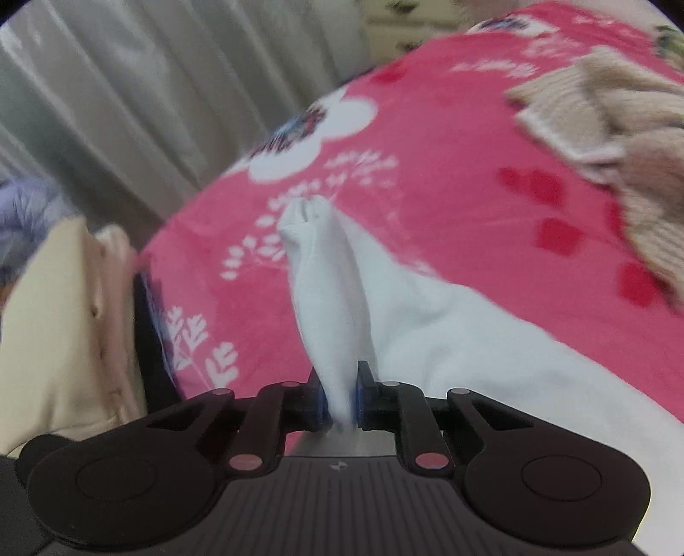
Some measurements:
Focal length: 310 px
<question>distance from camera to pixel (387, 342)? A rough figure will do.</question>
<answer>Approximately 0.19 m</answer>
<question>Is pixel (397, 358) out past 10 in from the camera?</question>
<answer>No</answer>
